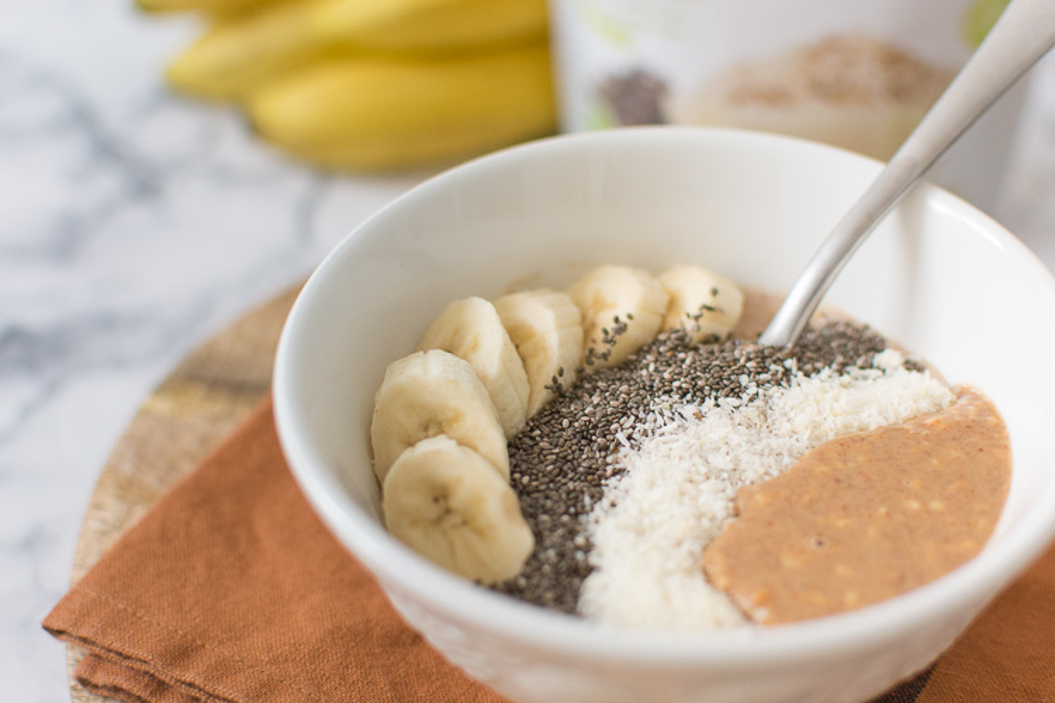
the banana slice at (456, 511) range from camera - 27.0 cm
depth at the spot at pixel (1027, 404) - 27.8 cm
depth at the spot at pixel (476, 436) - 28.0 cm
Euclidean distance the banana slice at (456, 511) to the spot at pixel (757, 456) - 5.8 cm
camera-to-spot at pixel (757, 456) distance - 28.1 cm
